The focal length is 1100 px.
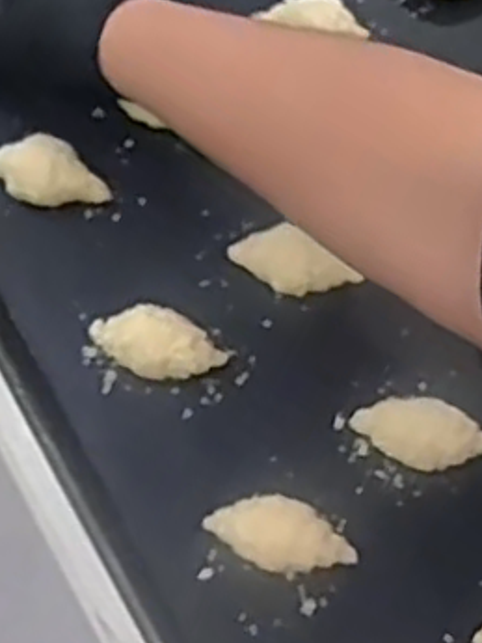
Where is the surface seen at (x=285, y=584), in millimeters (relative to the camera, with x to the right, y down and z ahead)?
(22, 126, 527)

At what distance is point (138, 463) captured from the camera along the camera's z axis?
1.806ft

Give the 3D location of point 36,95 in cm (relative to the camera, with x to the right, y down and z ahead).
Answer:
(-11.3, -12.5, 62.4)

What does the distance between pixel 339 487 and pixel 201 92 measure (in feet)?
0.665

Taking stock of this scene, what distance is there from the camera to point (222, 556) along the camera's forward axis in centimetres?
53.2

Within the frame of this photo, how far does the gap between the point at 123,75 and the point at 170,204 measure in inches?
4.02

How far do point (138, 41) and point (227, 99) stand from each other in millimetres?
57

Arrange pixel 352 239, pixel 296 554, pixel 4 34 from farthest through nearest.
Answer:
pixel 4 34
pixel 296 554
pixel 352 239

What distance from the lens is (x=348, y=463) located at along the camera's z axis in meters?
0.547

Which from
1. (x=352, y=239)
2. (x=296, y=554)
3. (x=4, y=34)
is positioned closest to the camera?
(x=352, y=239)

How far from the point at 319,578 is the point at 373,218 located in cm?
18.3

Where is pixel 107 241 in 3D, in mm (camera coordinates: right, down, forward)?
(-72, -44, 608)

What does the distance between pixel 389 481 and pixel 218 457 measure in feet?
0.283

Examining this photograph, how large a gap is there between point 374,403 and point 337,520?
61 mm

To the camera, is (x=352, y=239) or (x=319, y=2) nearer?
(x=352, y=239)

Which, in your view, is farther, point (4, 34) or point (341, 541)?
point (4, 34)

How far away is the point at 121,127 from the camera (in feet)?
2.050

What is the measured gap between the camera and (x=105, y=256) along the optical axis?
1.980 ft

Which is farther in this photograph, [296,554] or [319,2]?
[319,2]

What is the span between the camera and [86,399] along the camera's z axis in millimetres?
569

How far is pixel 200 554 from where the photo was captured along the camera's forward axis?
53.3cm

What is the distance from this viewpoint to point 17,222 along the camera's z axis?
0.615 m

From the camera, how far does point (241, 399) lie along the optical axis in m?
0.566
